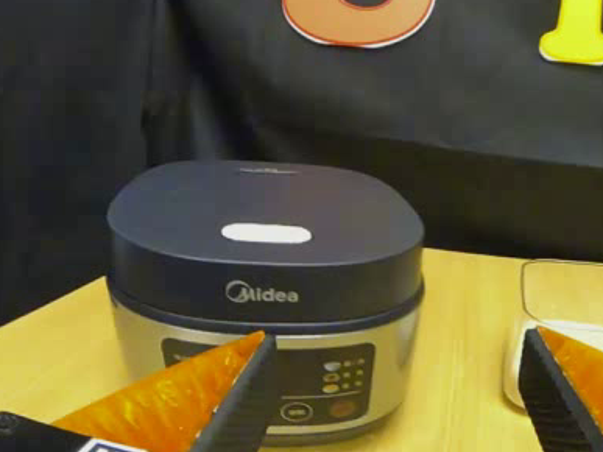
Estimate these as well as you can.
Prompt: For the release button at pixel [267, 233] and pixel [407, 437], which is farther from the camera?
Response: Pixel [407, 437].

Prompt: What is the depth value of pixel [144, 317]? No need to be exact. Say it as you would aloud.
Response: Ten inches.

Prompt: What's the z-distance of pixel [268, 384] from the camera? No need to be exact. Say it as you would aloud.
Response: Five inches.

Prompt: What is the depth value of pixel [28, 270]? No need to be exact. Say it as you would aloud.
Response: Thirty-three inches.

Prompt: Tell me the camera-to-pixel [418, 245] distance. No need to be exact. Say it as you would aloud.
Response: Eleven inches.

